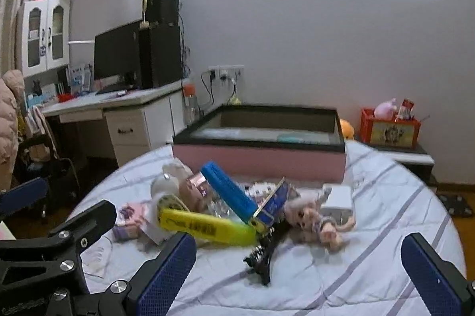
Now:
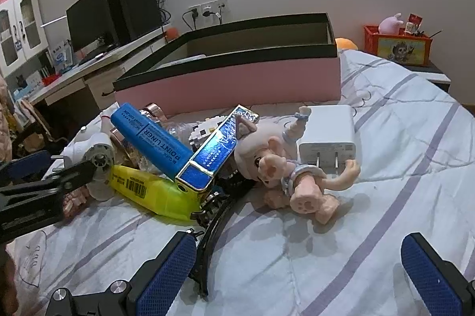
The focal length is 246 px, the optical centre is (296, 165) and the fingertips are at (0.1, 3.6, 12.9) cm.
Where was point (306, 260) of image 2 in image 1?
[325, 266]
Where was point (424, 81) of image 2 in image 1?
[402, 169]
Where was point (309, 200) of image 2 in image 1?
[330, 233]
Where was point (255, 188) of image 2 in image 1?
[292, 229]
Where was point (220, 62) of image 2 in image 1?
[266, 145]
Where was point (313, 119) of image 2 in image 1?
[332, 193]
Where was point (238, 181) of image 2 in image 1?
[283, 224]
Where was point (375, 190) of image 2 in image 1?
[363, 235]
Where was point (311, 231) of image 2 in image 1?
[327, 253]
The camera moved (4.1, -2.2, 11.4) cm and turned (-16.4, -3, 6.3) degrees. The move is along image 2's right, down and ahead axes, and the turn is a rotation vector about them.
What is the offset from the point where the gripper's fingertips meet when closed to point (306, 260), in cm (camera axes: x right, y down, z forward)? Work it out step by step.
Same point in image 1: (325, 266)
Lens distortion: too large to triangulate
Depth by eye ≈ 12.1 cm
Right of the camera ≈ 0.5 cm
Down from the camera ≈ 4.9 cm
Offset = (right, down, depth) − fingertips = (0.5, 4.9, 12.1) − (0.1, 3.6, 12.9) = (0.4, 1.3, -0.8) cm
Between the fingers? maybe
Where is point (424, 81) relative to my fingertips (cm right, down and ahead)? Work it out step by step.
Same point in image 1: (402, 169)
Lens distortion: too large to triangulate
Depth by eye ≈ 26.1 cm
Right of the camera ≈ 15.7 cm
Down from the camera ≈ -10.3 cm
Offset = (right, down, depth) − fingertips = (15.7, -10.3, 26.1) − (0.1, 3.6, 12.9) = (15.6, -13.9, 13.2) cm
Between the fingers? no
